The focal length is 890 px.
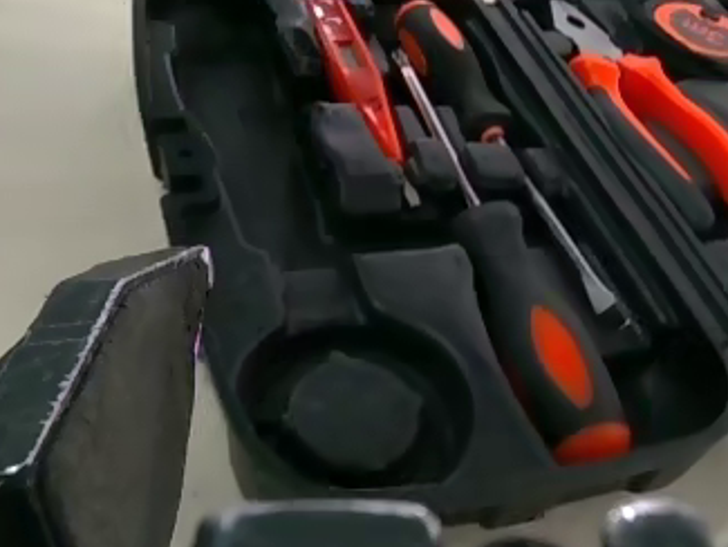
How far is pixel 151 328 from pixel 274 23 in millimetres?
276

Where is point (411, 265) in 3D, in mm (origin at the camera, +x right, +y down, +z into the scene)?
(14, -2, 254)

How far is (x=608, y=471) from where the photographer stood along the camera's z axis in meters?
0.21

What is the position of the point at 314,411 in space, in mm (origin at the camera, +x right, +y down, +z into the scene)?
(-12, 34, 220)

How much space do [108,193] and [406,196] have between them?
9.4cm

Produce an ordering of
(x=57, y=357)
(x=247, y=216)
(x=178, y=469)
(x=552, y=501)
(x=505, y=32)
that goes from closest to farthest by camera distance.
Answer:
1. (x=57, y=357)
2. (x=178, y=469)
3. (x=552, y=501)
4. (x=247, y=216)
5. (x=505, y=32)

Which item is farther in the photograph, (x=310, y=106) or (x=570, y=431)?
(x=310, y=106)

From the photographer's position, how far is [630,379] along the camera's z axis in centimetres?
25.1

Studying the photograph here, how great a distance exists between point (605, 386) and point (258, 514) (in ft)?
0.63

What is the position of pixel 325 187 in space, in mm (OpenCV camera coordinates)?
(-12, -28, 285)

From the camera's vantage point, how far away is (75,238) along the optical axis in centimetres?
26.8

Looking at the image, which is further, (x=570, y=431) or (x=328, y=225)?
(x=328, y=225)

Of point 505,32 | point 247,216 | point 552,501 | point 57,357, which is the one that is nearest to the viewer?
point 57,357

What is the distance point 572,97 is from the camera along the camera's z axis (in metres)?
0.32

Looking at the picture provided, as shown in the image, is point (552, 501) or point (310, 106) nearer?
point (552, 501)

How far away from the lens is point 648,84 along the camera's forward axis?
0.34 metres

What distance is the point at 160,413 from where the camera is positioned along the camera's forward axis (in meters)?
0.09

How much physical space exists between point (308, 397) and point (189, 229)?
0.195 feet

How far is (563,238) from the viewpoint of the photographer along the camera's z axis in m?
0.28

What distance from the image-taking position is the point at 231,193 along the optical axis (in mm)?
280

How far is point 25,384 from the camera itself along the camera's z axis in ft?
0.22

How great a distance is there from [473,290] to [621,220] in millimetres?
61

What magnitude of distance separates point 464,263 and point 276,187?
70 mm
